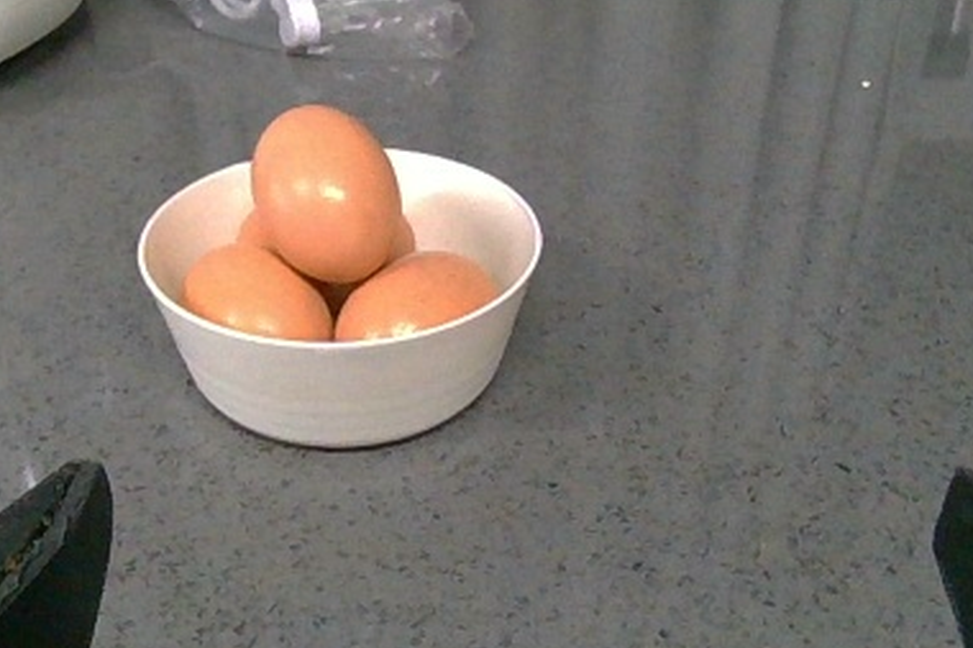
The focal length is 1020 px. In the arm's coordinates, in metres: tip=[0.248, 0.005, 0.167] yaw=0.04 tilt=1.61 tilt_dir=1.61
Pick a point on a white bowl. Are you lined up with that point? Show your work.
White bowl: at (323, 395)
Spot straight below the gripper: below the picture
Offset right in the picture ≈ -0.037 m
Offset up in the picture ≈ 0.147 m
Picture right, in the arm's axes = (cos(yaw), sin(yaw)) = (cos(0.04), sin(0.04)) = (0.999, 0.040)
Picture up, in the arm's axes = (-sin(yaw), cos(yaw)) = (-0.040, 0.999)
Move = offset right × picture right + offset up × picture up = -0.037 × (0.999, 0.040) + 0.147 × (-0.040, 0.999) = (-0.043, 0.145) m
Goal = tip + move = (0.248, 0.005) + (-0.043, 0.145) = (0.205, 0.150) m
Length of the move = √((-0.043)² + 0.145²) = 0.151 m
Lined up (within 0.02 m)? 0.151 ≥ 0.02, so no
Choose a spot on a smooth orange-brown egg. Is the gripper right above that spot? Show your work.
Smooth orange-brown egg: at (244, 288)
Spot straight below the gripper: below the picture
Offset right in the picture ≈ -0.060 m
Offset up in the picture ≈ 0.175 m
Picture right, in the arm's axes = (cos(yaw), sin(yaw)) = (cos(0.04), sin(0.04)) = (0.999, 0.040)
Picture up, in the arm's axes = (-sin(yaw), cos(yaw)) = (-0.040, 0.999)
Move = offset right × picture right + offset up × picture up = -0.060 × (0.999, 0.040) + 0.175 × (-0.040, 0.999) = (-0.067, 0.172) m
Goal = tip + move = (0.248, 0.005) + (-0.067, 0.172) = (0.181, 0.177) m
Length of the move = √((-0.067)² + 0.172²) = 0.185 m
Lined up (within 0.02 m)? 0.185 ≥ 0.02, so no
